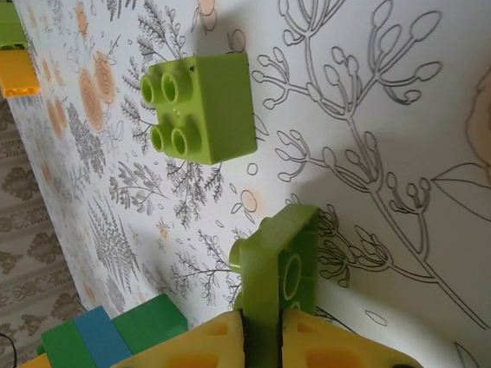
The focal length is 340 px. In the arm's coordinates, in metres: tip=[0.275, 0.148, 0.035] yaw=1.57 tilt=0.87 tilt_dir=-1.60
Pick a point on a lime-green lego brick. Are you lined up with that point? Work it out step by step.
Lime-green lego brick: pixel (200, 95)
Spot straight below the gripper: (312, 295)
Gap right in the picture ≈ -0.033 m
Gap up in the picture ≈ 0.059 m
Picture right, in the arm's axes = (cos(yaw), sin(yaw)) = (cos(1.57), sin(1.57)) = (0.001, 1.000)
Picture up, in the arm's axes = (-sin(yaw), cos(yaw)) = (-1.000, 0.001)
Move = gap right · picture right + gap up · picture up = -0.033 · (0.001, 1.000) + 0.059 · (-1.000, 0.001) = (-0.059, -0.033) m
New position = tip + move = (0.275, 0.148) + (-0.059, -0.033) = (0.216, 0.115) m
Distance to move = √((-0.059)² + (-0.033)²) = 0.068 m
Lined up (within 0.02 m)? 0.068 ≥ 0.02, so no
